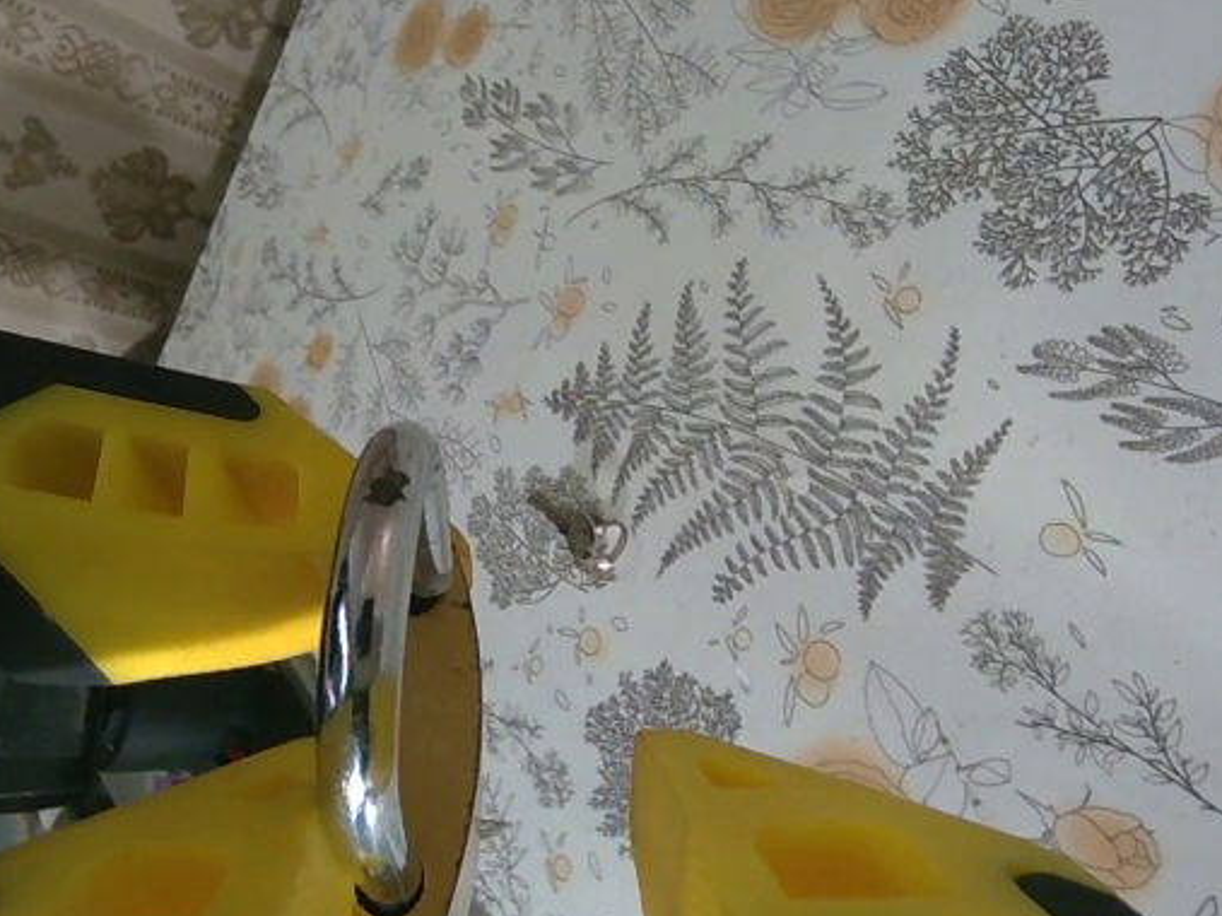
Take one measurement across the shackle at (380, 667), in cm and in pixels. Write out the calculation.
True span ≈ 3.8 cm
Edges: (361, 863), (405, 420)
Span in the image = √((405 − 361)² + (863 − 420)²) = 445 px
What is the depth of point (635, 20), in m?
0.351
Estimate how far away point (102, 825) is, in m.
0.072
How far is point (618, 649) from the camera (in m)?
0.302
